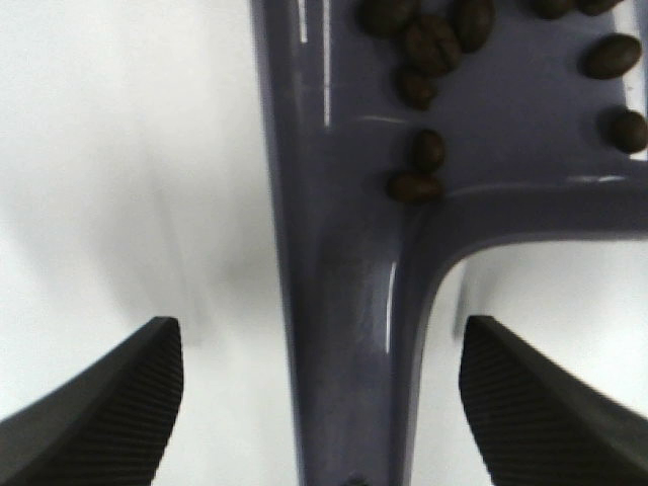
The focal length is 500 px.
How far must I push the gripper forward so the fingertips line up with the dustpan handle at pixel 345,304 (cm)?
About 2.9 centimetres.

